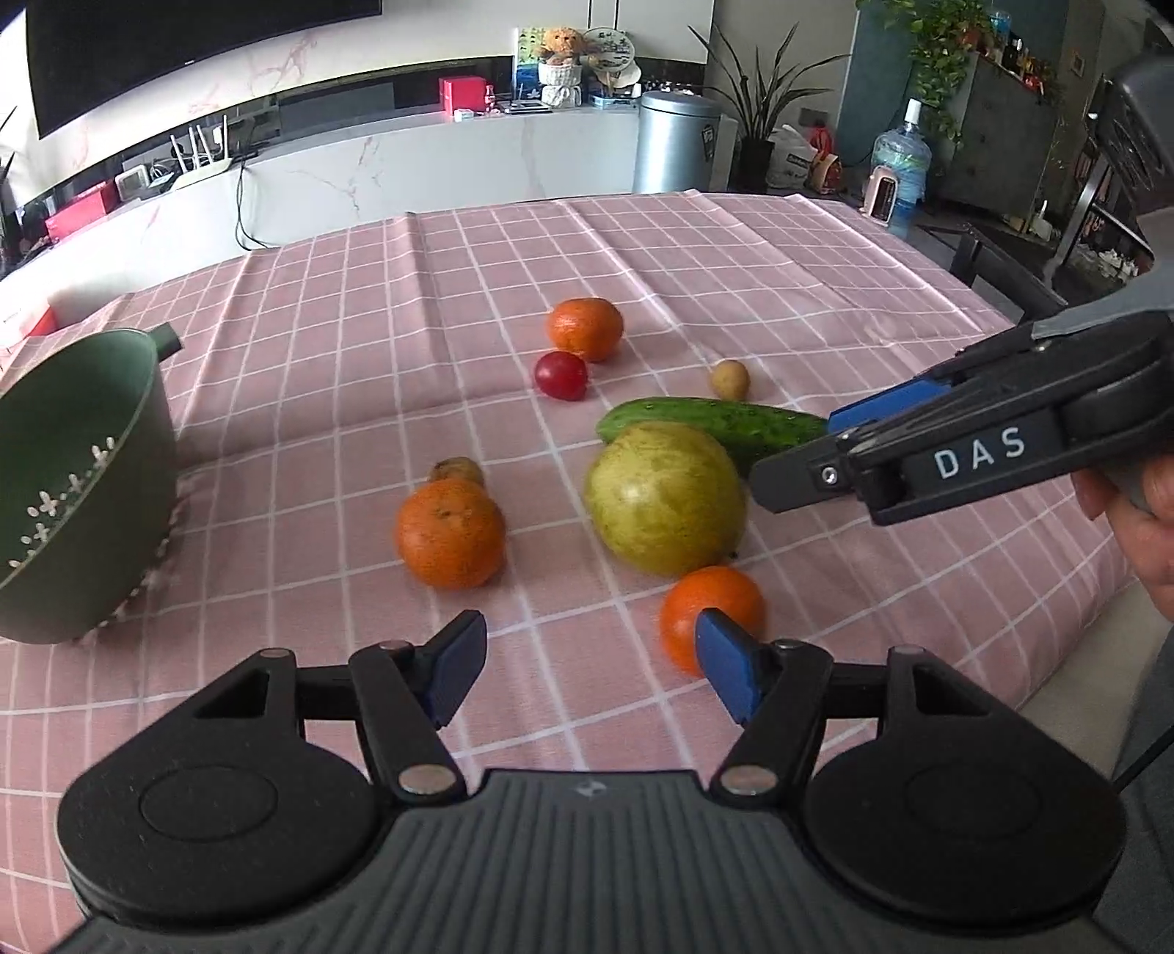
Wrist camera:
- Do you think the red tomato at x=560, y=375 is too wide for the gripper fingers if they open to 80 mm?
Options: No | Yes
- No
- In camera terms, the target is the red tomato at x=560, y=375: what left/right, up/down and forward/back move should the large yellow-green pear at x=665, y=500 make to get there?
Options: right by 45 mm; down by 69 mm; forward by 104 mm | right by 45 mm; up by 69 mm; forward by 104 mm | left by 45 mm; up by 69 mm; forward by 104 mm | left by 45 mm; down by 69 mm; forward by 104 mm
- left by 45 mm; up by 69 mm; forward by 104 mm
